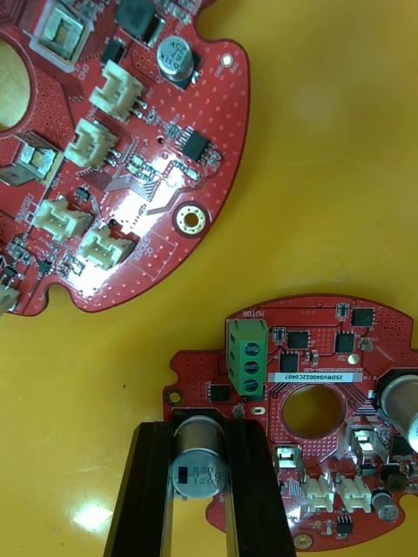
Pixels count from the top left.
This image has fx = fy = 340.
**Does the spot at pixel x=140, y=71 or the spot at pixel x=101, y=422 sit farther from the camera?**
The spot at pixel x=101, y=422

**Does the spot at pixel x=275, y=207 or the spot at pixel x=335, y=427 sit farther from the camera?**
The spot at pixel x=335, y=427

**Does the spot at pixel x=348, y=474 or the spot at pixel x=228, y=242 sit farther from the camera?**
The spot at pixel x=348, y=474

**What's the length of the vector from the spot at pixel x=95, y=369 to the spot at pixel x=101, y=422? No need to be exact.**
~2cm

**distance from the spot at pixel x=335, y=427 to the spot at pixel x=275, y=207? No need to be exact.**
~8cm

